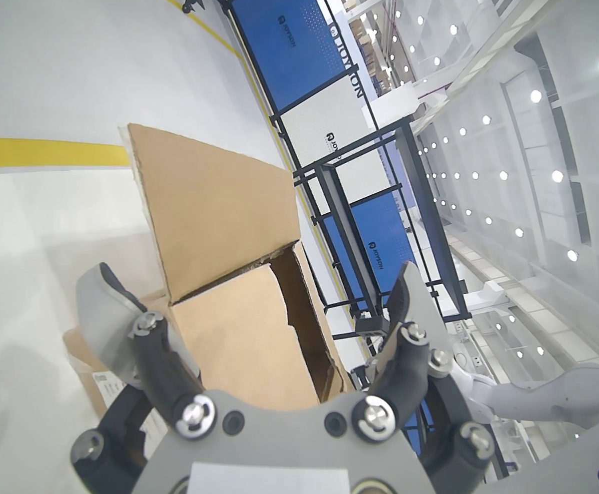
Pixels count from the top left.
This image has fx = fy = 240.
Distance of the point at x=253, y=174 from the lens? No need to be exact.
Answer: Approximately 0.3 m
camera to the point at x=158, y=9 longer than camera to the point at x=321, y=237?
Answer: No
Quick one: the point at x=428, y=22 or the point at x=105, y=230, which is farther out from the camera?
Answer: The point at x=428, y=22
does the point at x=210, y=120 sit further than 0.8 m away from the lens
Answer: Yes
Give an estimate of the distance between the point at x=210, y=120 and the point at x=321, y=237. No need to be exact.
Answer: Approximately 2.0 m
The point at x=189, y=391: less than 0.085 m from camera?
Answer: Yes
